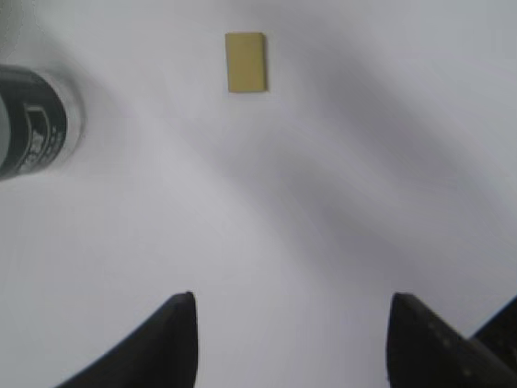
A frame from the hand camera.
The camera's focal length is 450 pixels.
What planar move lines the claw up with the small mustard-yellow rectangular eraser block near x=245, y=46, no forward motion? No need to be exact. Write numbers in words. Left twenty-two millimetres, up sixty-four millimetres
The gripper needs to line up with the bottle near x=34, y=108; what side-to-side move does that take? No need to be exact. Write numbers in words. Left one hundred eighteen millimetres
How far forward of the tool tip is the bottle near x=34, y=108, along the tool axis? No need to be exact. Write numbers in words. One hundred thirteen millimetres
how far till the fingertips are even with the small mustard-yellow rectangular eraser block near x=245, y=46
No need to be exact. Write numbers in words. One hundred fifty-eight millimetres
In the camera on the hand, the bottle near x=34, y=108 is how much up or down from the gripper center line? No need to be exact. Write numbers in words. Up thirty-eight millimetres
